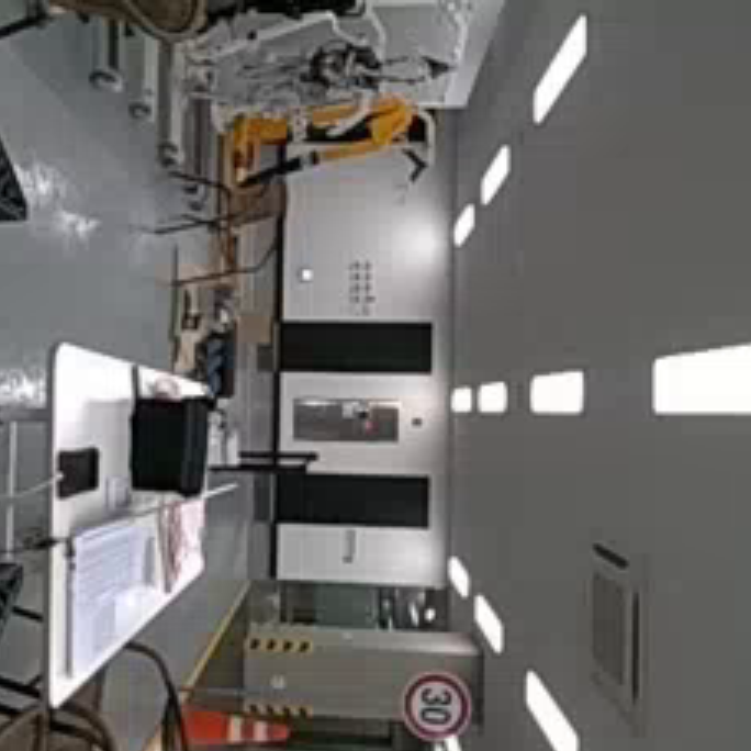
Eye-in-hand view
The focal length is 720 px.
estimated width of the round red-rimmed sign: 0.44 m
